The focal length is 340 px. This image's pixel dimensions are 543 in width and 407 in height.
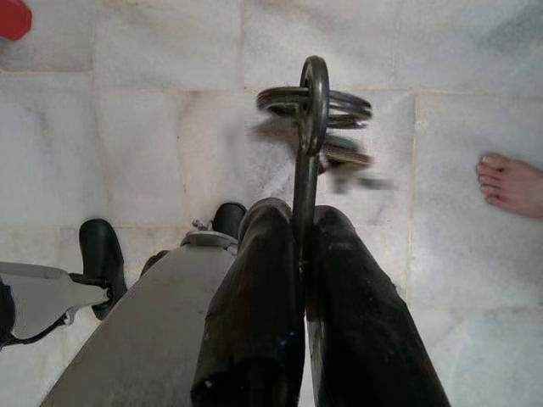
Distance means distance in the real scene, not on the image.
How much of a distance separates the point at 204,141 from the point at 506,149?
0.572 m

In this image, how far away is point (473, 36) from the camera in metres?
0.624

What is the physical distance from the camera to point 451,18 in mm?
622

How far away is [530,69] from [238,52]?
543mm

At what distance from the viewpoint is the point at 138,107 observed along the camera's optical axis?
2.103ft

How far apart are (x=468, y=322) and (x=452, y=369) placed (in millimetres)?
102

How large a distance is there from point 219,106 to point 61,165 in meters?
0.326

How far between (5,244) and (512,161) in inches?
38.79

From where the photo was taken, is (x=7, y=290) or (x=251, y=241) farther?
(x=7, y=290)

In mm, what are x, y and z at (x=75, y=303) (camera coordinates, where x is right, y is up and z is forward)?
(-278, -149, 478)

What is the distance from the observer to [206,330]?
0.062m

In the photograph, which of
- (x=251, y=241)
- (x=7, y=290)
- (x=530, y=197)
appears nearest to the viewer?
(x=251, y=241)

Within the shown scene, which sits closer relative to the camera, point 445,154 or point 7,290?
point 7,290

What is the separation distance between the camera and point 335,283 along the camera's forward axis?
6.3cm

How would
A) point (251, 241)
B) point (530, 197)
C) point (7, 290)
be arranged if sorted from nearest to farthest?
point (251, 241), point (7, 290), point (530, 197)

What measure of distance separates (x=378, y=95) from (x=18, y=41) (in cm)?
68.4

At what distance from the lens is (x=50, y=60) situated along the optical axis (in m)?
0.640

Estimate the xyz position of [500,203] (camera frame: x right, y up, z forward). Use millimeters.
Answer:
(424, -11, 627)

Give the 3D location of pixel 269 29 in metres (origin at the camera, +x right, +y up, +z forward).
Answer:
(-0.004, 0.311, 0.625)

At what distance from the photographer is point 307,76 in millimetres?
88

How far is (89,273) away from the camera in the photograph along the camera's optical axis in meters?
0.614

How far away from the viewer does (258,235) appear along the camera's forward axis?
0.242ft

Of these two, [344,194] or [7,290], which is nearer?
[7,290]
